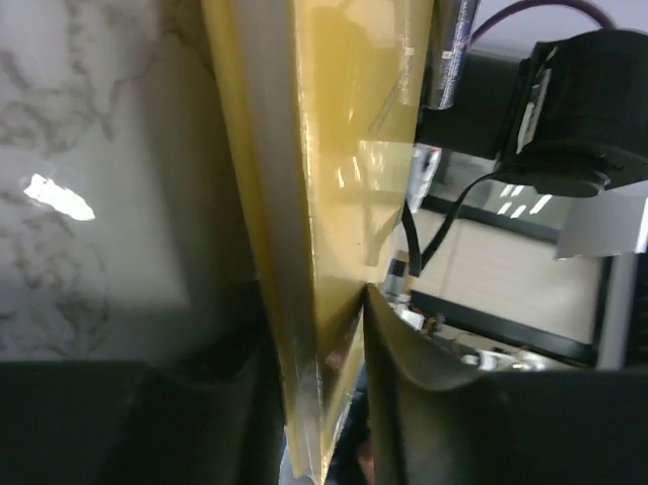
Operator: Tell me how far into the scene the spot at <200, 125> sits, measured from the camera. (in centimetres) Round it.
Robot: Approximately 7 cm
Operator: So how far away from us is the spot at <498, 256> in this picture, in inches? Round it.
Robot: Approximately 158 in
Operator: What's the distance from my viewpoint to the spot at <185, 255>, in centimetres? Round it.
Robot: Approximately 8 cm
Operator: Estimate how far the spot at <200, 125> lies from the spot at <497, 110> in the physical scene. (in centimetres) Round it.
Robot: Approximately 22 cm
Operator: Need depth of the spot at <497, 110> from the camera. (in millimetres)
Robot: Approximately 238 mm
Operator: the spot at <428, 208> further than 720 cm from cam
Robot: No
